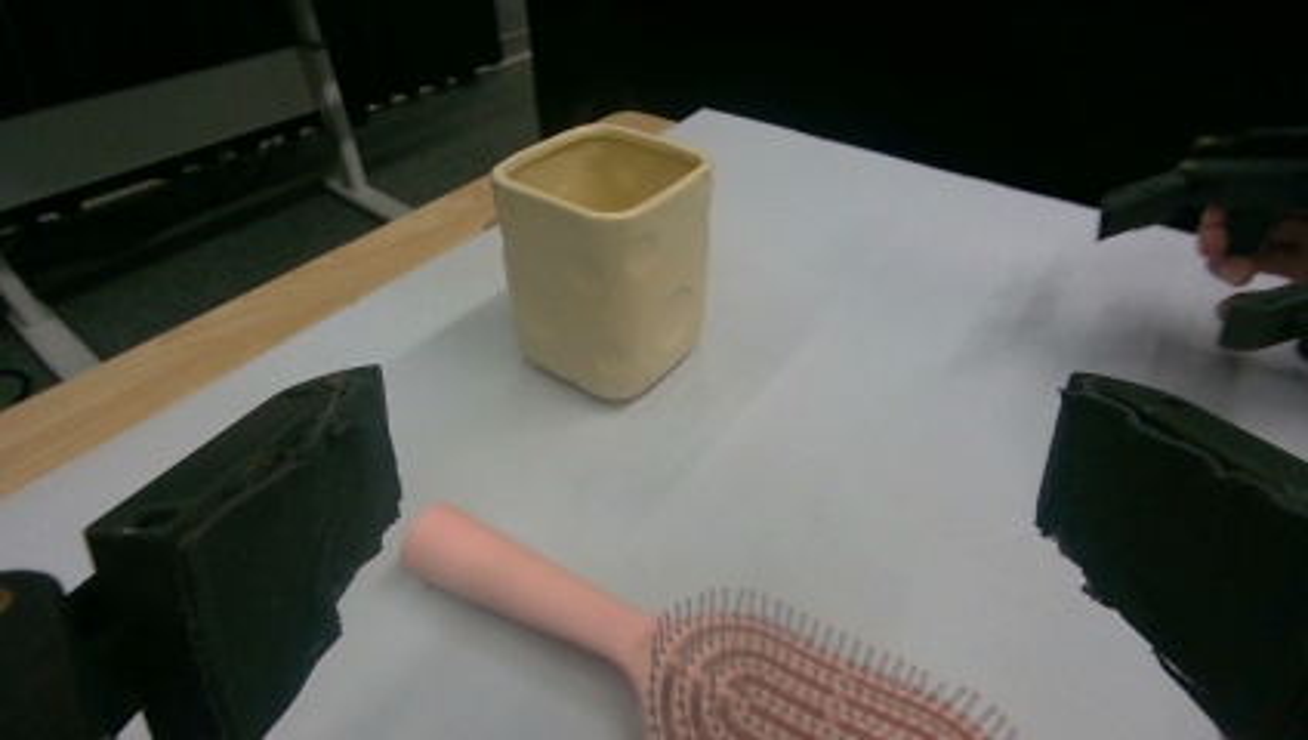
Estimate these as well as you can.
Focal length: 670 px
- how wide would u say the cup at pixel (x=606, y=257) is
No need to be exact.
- Approximately 0.10 meters.
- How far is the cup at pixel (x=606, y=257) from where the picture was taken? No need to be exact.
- Approximately 0.28 meters.
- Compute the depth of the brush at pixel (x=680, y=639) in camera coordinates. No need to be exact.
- 0.23 meters.
